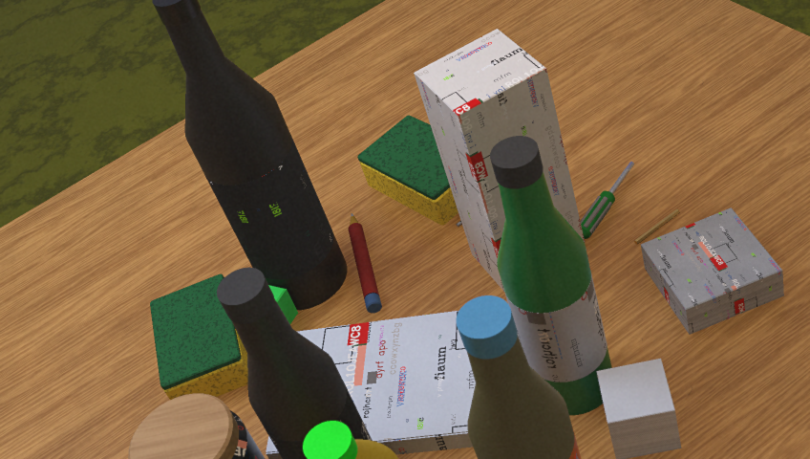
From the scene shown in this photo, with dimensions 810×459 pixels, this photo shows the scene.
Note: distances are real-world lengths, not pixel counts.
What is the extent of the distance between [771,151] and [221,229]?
1.674 feet

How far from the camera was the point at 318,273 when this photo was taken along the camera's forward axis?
3.093 feet

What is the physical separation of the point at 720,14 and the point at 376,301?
18.45 inches

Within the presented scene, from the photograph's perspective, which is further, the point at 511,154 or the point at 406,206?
the point at 406,206

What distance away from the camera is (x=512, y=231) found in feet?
2.328

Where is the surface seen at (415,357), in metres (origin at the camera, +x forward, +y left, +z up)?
(0.866, -0.008, -0.100)

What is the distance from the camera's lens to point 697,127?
3.265 ft

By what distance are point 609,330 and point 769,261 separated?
12.9cm

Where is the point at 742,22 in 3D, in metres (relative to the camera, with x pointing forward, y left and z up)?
(1.086, -0.331, 0.202)

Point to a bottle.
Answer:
[285,367]

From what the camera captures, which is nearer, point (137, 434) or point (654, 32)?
point (137, 434)

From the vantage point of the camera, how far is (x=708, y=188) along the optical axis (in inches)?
36.91

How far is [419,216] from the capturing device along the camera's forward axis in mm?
1009

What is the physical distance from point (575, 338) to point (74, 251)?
0.570 m

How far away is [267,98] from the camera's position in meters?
0.855

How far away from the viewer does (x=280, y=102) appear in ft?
3.932

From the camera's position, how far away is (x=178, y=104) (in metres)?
2.396

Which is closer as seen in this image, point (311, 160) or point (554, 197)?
point (554, 197)
